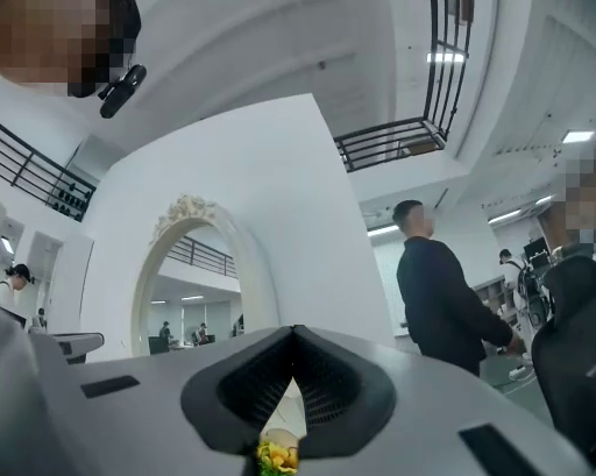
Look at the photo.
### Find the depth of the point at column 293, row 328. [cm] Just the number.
10.1

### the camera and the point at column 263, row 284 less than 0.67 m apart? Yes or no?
yes

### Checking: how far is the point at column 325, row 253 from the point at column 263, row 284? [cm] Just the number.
13.3

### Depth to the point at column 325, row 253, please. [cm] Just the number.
34.2

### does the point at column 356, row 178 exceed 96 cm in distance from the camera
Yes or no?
yes

